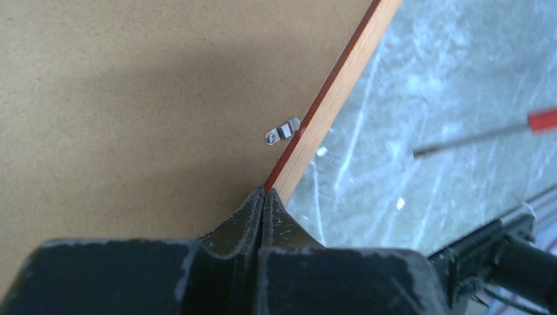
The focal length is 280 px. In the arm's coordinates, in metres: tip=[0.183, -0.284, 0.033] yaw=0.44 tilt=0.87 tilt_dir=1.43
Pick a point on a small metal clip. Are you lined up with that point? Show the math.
Small metal clip: at (281, 132)
Going straight down, the gripper lands at: (249, 183)
Offset right in the image ≈ 0.017 m
Offset up in the image ≈ 0.029 m
Image right, in the arm's axes = (cos(yaw), sin(yaw)) = (cos(0.44), sin(0.44)) = (0.905, 0.426)
Image up, in the arm's axes = (-sin(yaw), cos(yaw)) = (-0.426, 0.905)
Move = offset right × image right + offset up × image up = 0.017 × (0.905, 0.426) + 0.029 × (-0.426, 0.905) = (0.003, 0.033) m
New position = tip + move = (0.183, -0.284) + (0.003, 0.033) = (0.186, -0.251) m
Length of the move = √(0.003² + 0.033²) = 0.033 m
Lined up (within 0.02 m)? 0.033 ≥ 0.02, so no
